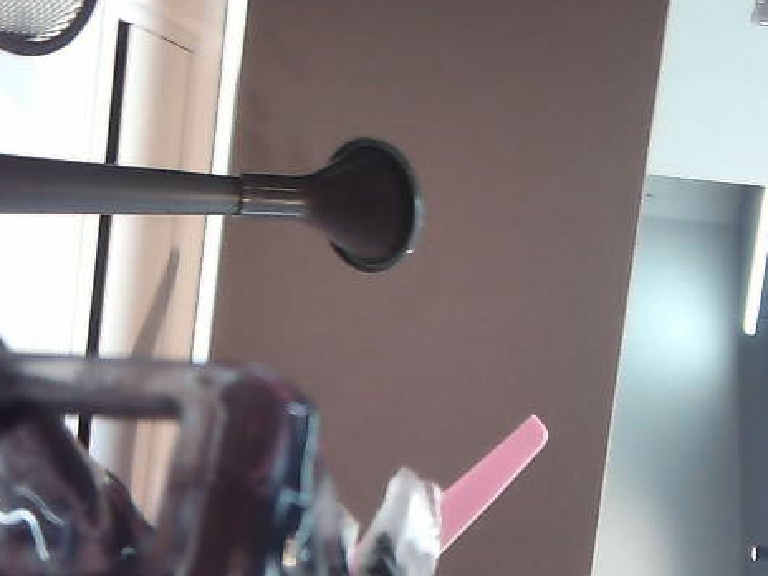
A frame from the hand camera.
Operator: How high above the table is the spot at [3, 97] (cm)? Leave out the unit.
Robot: 0.0
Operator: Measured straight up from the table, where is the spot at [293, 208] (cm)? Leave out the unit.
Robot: 19.7
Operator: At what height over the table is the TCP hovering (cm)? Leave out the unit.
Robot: 27.8
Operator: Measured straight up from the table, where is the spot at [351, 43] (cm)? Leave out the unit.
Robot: 11.1
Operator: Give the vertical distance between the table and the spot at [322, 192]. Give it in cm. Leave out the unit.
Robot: 20.5
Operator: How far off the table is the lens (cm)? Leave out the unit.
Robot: 30.1
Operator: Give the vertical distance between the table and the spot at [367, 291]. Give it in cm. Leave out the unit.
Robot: 14.6
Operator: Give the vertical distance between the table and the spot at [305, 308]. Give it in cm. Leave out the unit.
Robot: 9.5
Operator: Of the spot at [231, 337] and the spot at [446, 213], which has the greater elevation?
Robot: spot at [446, 213]
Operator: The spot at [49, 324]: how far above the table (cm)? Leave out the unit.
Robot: 0.0
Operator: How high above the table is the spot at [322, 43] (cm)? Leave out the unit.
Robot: 8.7
